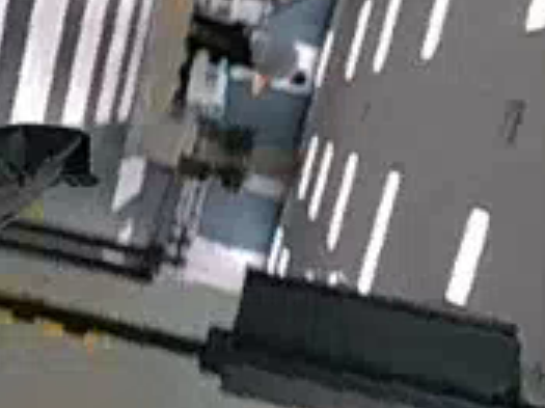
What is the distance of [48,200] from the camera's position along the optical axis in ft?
13.159

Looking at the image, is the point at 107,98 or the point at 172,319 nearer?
the point at 172,319

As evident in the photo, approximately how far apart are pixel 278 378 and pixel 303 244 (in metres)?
8.446

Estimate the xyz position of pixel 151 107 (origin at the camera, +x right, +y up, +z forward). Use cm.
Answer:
(-127.5, 100.6, 691.8)

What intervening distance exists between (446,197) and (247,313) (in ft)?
11.980

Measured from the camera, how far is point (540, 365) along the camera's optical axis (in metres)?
3.272

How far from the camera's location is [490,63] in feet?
15.975

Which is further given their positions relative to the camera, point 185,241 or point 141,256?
point 185,241

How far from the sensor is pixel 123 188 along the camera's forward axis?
6784 mm

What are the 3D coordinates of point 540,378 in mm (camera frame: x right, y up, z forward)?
(1172, -772, 3105)

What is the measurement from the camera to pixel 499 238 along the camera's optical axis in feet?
13.353

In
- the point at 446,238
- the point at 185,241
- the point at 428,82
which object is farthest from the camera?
the point at 185,241

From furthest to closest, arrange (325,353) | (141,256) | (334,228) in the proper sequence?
(334,228), (141,256), (325,353)

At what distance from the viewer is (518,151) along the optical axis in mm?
4119

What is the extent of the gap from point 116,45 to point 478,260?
2.998 meters

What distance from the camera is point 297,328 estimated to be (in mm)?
1661

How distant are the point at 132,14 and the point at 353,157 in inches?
155.87

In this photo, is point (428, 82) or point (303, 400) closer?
point (303, 400)

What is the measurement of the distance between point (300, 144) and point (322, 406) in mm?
10539

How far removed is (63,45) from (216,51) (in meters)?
5.390

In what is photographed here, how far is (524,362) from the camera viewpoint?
11.129ft

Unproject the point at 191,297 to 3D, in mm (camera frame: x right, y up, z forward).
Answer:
(-351, -398, 2862)

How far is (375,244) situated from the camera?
6497 mm
